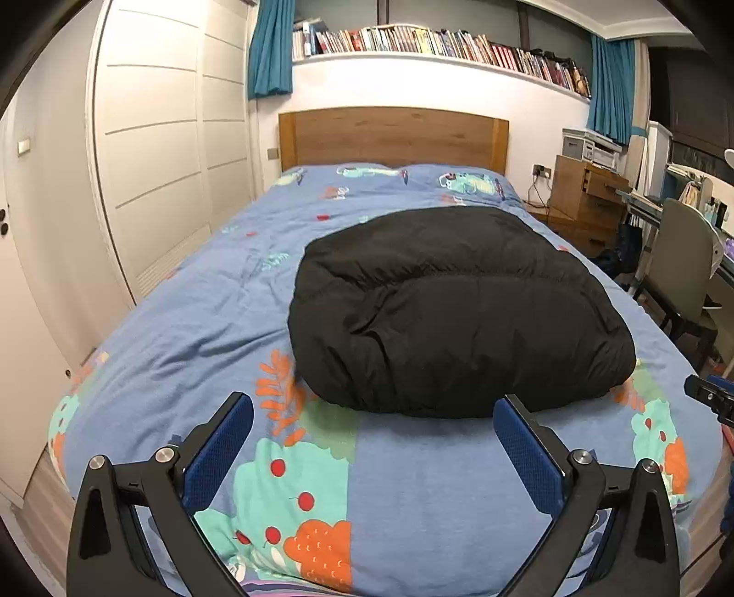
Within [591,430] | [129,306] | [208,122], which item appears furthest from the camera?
[208,122]

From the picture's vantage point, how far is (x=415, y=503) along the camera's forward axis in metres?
0.263

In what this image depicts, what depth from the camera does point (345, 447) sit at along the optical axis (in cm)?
31.7

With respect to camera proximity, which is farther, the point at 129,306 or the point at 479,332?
the point at 129,306

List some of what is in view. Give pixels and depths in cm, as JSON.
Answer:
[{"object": "black padded jacket", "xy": [454, 316], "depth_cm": 31.5}, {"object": "wooden headboard", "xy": [393, 137], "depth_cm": 158.8}, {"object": "blue patterned duvet", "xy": [183, 331], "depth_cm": 41.9}]

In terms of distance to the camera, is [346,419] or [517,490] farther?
[346,419]

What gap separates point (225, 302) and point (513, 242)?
0.521m

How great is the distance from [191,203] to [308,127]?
0.944m

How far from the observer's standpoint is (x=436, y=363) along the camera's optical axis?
306mm

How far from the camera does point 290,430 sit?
32.9 centimetres

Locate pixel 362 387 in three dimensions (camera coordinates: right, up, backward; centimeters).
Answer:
(-1.1, -8.7, -31.9)

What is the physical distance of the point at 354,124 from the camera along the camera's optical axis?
61.10 inches

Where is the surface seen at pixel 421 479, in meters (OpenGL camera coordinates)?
(0.059, -0.197, -0.286)

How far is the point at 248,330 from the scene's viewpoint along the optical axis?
44.4cm

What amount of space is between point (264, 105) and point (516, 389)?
218.0 cm

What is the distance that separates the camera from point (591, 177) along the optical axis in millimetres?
1231

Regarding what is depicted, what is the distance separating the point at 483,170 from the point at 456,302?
1.544 metres

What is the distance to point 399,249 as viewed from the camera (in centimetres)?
37.7
